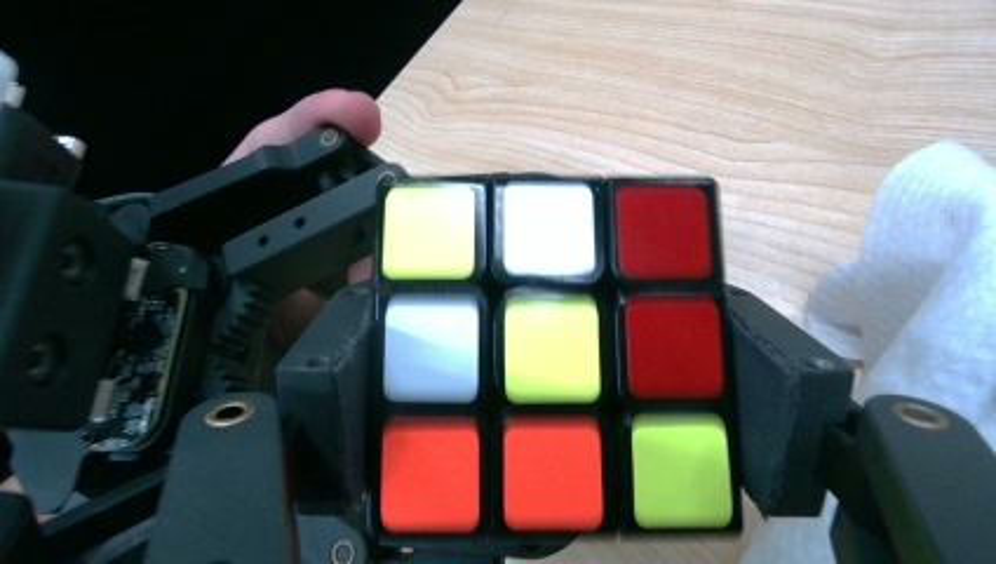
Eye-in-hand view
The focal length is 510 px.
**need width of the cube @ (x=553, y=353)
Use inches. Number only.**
0.6

